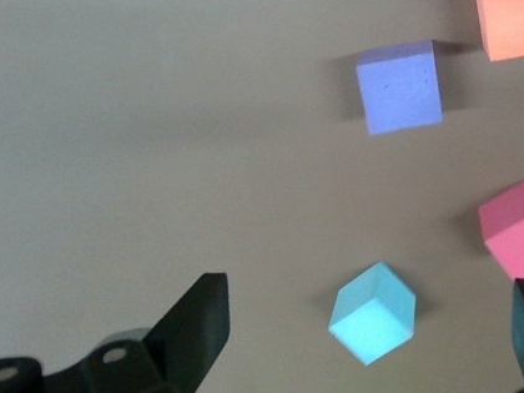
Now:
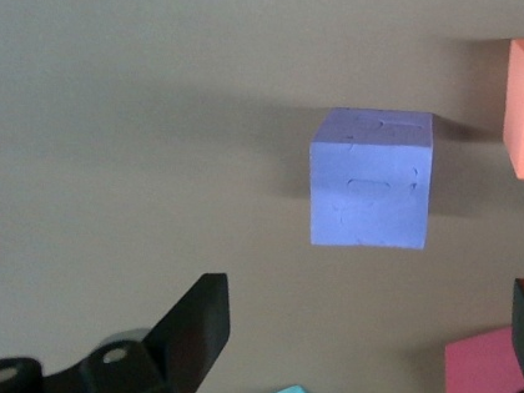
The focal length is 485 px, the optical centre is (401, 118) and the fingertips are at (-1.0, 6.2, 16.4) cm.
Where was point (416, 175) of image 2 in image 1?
[426, 73]
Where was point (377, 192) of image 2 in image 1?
[404, 90]
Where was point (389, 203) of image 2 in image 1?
[414, 96]
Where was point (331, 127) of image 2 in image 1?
[366, 58]
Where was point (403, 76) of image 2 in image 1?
[407, 18]
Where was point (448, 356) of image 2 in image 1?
[482, 215]
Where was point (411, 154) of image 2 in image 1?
[420, 59]
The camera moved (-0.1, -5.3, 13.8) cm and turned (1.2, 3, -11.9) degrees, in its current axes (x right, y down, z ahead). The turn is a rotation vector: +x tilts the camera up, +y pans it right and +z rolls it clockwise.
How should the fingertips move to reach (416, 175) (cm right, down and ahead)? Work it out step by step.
In image 1: (426, 73)
Lens distortion: small
Without the rotation = (426, 73) rotated by (-1.2, -3, 11.9) degrees = (408, 87)
Disparity in y = 87 - 175 = -88 px
Pixels from centre = 87 - 118 = -31 px
Depth = (focal length * move down - pixels from centre * move ahead) / disparity = (485 * (-5.3) - (-31) * 13.8) / (-88) = (-2570.5 - (-427.8)) / (-88) = -2142.7 / (-88) = 24.3 cm
Right of the camera = (x - centre x) * depth / focal length = (416 - 401) * 24.3 / 485 = 0.8 cm
Down from the camera = (y - centre y) * depth / focal length = (175 - 118) * 24.3 / 485 = 2.9 cm
From the fingertips = (right, down, depth) - fingertips = (0.8, 2.9, 24.3) - (-1.0, 6.2, 16.4) = (1.8, -3.3, 7.9) cm
Between the fingers? no
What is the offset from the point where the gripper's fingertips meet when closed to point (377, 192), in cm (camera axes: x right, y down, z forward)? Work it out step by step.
In image 1: (404, 90)
Lens distortion: small
Without the rotation = (404, 90) rotated by (-1.2, -3, 11.9) degrees = (383, 99)
Disparity in y = 99 - 192 = -93 px
Pixels from centre = 99 - 118 = -19 px
Depth = (focal length * move down - pixels from centre * move ahead) / disparity = (485 * (-5.3) - (-19) * 13.8) / (-93) = (-2570.5 - (-262.2)) / (-93) = -2308.3 / (-93) = 24.8 cm
Right of the camera = (x - centre x) * depth / focal length = (377 - 401) * 24.8 / 485 = -1.2 cm
Down from the camera = (y - centre y) * depth / focal length = (192 - 118) * 24.8 / 485 = 3.8 cm
From the fingertips = (right, down, depth) - fingertips = (-1.2, 3.8, 24.8) - (-1.0, 6.2, 16.4) = (-0.2, -2.4, 8.4) cm
Between the fingers? no
